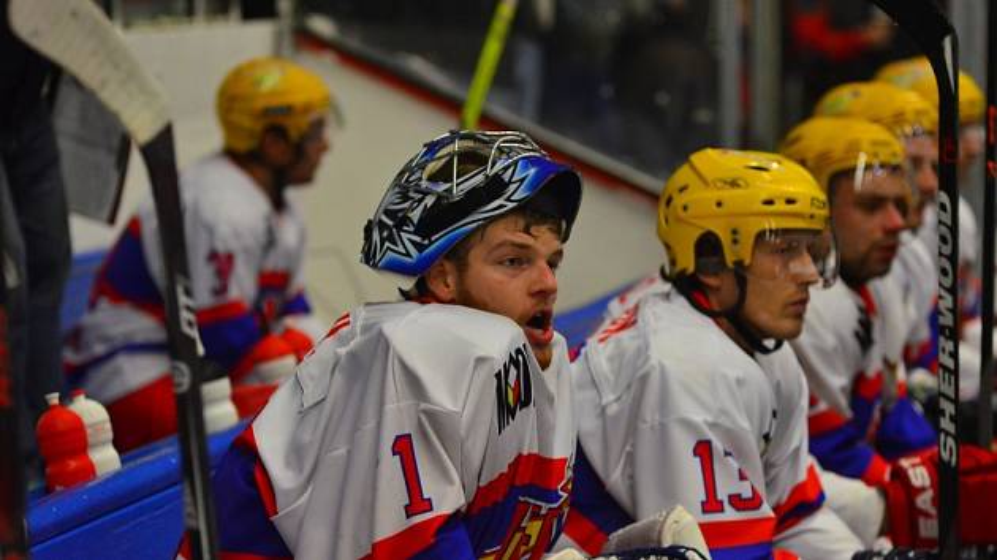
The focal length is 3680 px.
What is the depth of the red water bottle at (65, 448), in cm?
573.8
